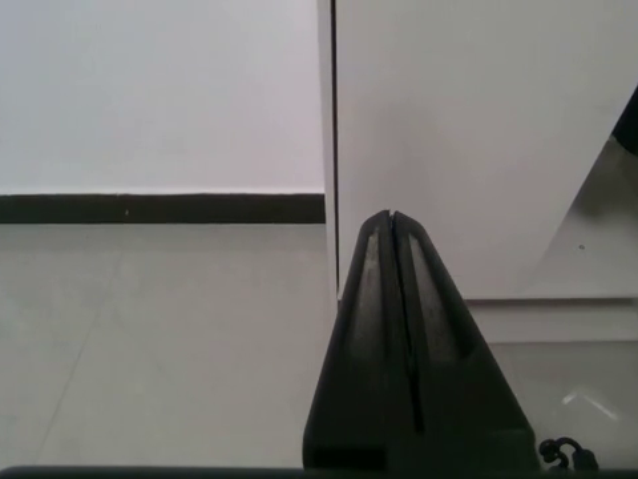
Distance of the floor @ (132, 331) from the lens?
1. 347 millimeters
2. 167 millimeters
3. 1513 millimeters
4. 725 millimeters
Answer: 4. 725 millimeters
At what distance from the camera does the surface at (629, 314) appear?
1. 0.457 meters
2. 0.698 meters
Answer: 2. 0.698 meters
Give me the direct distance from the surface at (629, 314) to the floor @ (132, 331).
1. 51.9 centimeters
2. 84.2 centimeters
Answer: 2. 84.2 centimeters
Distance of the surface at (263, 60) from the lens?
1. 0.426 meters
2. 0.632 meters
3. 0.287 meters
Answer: 2. 0.632 meters
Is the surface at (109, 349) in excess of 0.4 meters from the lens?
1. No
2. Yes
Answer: 2. Yes
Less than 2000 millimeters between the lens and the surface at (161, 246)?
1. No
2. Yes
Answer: 2. Yes
